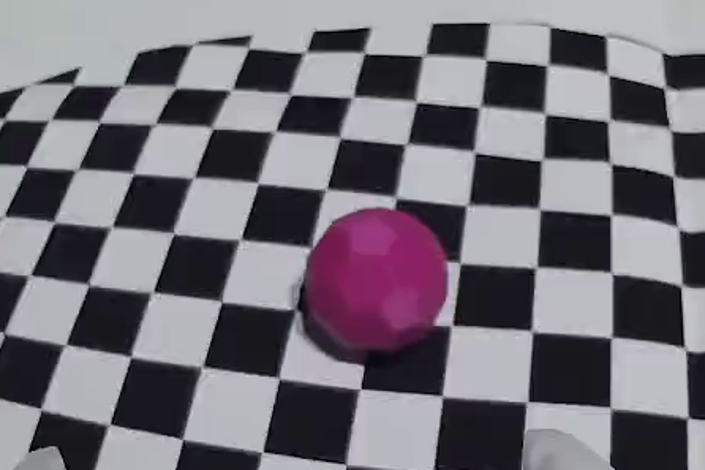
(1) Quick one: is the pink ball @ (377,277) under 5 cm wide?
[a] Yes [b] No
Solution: [a] Yes
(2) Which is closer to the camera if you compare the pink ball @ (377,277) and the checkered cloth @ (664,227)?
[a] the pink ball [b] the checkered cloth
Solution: [a] the pink ball
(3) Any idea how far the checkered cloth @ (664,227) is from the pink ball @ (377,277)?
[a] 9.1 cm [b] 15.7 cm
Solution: [a] 9.1 cm
